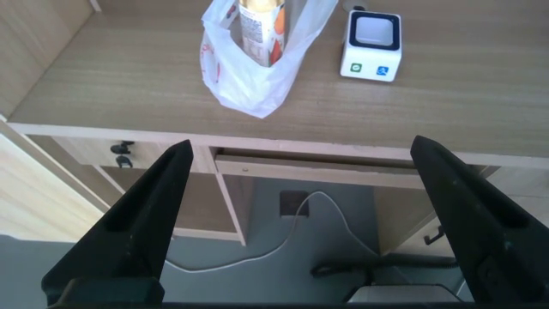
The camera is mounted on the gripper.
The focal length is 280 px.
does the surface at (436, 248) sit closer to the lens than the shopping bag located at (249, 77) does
no
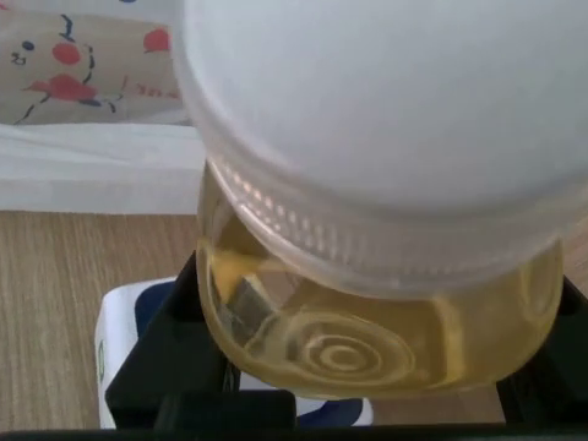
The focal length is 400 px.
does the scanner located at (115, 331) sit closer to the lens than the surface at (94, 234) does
yes
